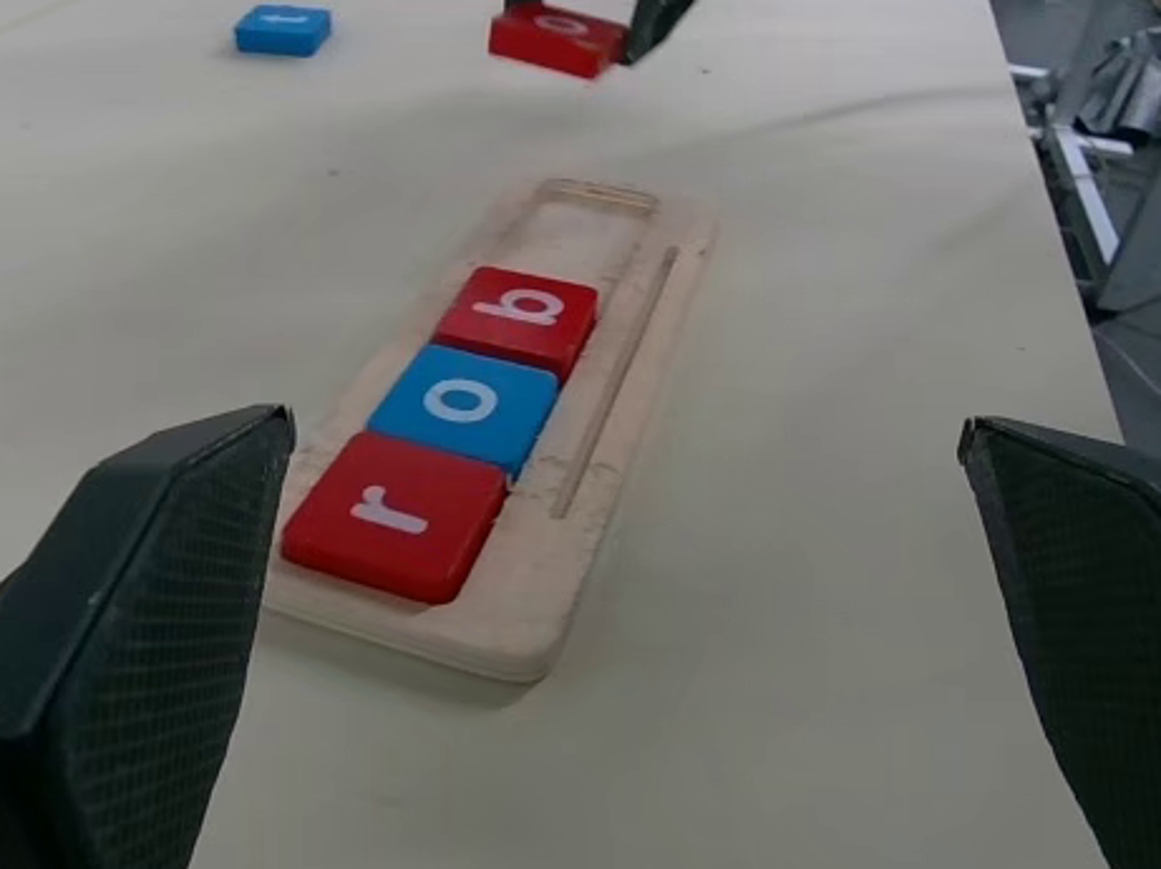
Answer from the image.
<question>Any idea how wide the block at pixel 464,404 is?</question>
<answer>33mm</answer>
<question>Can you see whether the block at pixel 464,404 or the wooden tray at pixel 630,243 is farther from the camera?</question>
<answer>The wooden tray</answer>
